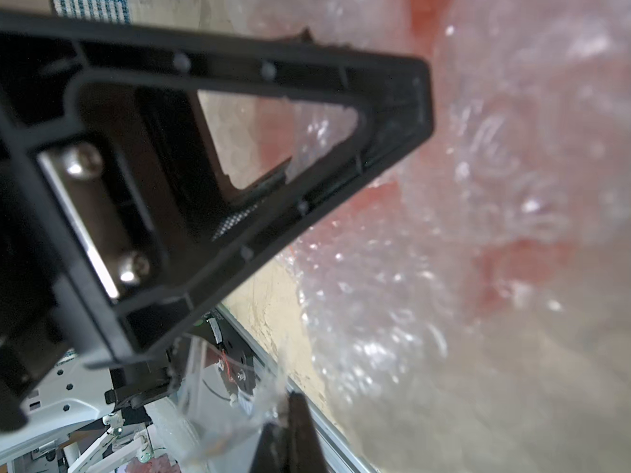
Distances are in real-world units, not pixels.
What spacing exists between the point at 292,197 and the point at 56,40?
0.053 meters

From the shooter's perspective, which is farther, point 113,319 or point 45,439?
point 45,439

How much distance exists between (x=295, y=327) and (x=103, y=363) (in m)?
0.209

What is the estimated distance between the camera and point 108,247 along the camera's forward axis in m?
0.065

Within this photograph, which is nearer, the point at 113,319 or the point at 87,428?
the point at 113,319

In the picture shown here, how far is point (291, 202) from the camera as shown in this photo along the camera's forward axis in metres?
0.077

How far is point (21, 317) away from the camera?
0.063m

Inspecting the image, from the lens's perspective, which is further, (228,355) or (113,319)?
(228,355)

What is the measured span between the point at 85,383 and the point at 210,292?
368 mm

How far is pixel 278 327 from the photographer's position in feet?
0.997

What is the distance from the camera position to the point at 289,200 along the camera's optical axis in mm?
77

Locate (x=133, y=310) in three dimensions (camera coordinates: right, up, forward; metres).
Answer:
(-0.042, -0.016, 0.071)

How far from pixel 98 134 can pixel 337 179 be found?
0.053m

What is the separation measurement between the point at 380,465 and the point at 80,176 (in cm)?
22.7

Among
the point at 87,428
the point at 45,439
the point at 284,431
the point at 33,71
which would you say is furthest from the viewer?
the point at 87,428

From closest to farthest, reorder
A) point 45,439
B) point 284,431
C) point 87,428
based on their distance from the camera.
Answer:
point 284,431 < point 45,439 < point 87,428

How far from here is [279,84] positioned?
0.222ft

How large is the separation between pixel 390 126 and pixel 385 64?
13 mm

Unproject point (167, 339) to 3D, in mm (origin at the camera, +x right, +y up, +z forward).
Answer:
(-35, -23, 73)

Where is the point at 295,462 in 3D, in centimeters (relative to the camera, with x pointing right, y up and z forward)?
(-0.4, -4.4, 6.8)

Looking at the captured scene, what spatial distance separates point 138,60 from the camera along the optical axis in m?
0.059

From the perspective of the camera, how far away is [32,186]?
0.057 m

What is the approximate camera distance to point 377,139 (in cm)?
7.8
